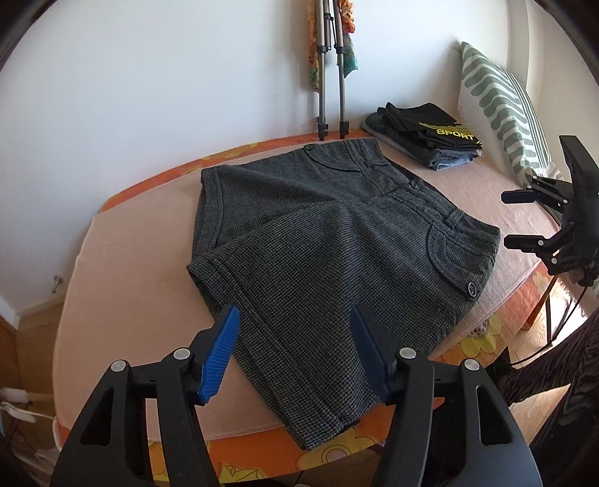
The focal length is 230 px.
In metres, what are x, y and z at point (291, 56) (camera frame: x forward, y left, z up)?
(0.417, 0.010, 0.467)

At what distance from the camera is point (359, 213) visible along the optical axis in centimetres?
29.1

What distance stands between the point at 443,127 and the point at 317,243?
1.788 feet

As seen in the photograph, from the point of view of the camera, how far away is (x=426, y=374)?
59mm

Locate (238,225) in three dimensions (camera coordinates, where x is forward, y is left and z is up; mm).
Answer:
(313, 79, 32)

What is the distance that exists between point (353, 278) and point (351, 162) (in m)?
0.283

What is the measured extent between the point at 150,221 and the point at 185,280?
18.6 cm

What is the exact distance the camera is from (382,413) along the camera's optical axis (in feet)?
0.525

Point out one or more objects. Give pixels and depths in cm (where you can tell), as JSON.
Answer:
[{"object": "striped pillow", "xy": [498, 101]}, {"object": "pink blanket", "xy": [131, 281], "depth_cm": 28.3}]

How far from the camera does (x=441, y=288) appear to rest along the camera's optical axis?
0.698ft

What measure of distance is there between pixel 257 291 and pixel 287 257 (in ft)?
0.162

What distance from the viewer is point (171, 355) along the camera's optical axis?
7.0cm

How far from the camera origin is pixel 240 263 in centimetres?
24.9

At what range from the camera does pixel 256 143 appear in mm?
563

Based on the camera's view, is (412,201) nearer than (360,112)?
Yes

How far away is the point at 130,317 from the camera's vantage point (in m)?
0.242

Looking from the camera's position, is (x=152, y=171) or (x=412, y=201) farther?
(x=152, y=171)

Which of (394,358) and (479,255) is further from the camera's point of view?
(479,255)
